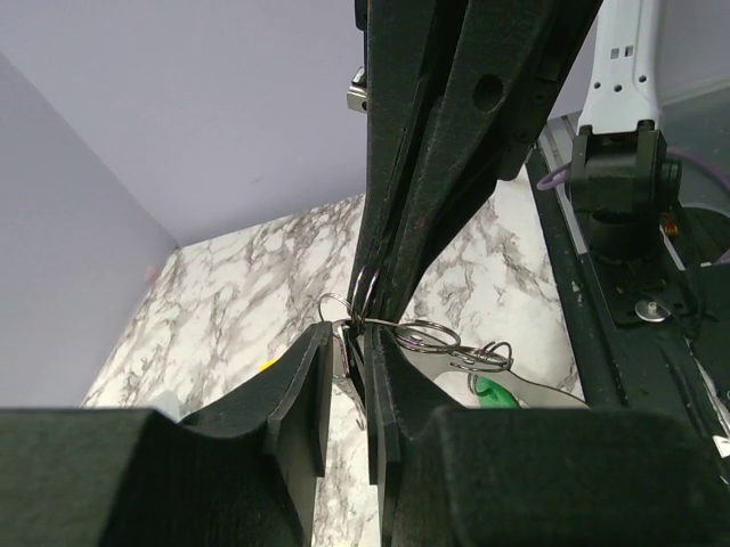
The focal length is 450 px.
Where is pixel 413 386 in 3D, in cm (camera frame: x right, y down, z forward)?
(0.9, 2.2, 9.2)

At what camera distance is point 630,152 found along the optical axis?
0.371 metres

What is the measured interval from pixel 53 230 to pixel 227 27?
0.422 metres

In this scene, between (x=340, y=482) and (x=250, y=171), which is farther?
(x=250, y=171)

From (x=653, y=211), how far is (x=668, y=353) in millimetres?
126

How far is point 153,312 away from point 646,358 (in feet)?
2.437

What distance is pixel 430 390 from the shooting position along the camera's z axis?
0.091 m

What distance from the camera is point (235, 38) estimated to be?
25.55 inches

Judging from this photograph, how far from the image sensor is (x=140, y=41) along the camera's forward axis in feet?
2.181

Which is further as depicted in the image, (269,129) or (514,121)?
(269,129)

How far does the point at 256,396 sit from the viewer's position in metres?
0.086

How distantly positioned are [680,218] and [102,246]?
0.868 m

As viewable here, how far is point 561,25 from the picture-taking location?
133mm

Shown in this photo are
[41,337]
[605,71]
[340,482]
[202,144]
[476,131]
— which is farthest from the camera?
[202,144]

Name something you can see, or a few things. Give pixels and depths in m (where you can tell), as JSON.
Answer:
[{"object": "green tag", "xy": [493, 391], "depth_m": 0.409}, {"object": "thin wire keyring", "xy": [338, 305]}]

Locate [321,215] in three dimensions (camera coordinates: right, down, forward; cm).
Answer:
(-8.4, -11.1, 78.8)

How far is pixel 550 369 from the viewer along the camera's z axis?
422mm

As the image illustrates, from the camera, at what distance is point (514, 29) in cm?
11.0
